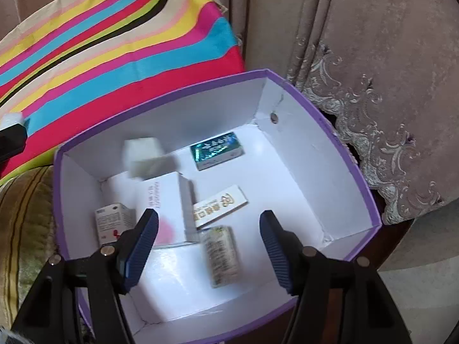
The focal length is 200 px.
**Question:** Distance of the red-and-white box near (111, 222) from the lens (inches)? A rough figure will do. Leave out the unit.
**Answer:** 9

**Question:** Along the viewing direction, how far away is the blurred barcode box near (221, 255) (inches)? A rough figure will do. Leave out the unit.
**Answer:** 9

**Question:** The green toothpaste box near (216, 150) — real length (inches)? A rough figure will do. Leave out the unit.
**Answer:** 3

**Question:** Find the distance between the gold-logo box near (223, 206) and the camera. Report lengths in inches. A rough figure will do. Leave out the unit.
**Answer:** 10

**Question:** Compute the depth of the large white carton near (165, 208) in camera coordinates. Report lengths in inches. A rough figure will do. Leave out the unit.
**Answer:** 9

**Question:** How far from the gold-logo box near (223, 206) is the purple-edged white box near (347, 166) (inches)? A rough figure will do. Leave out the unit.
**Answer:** 6

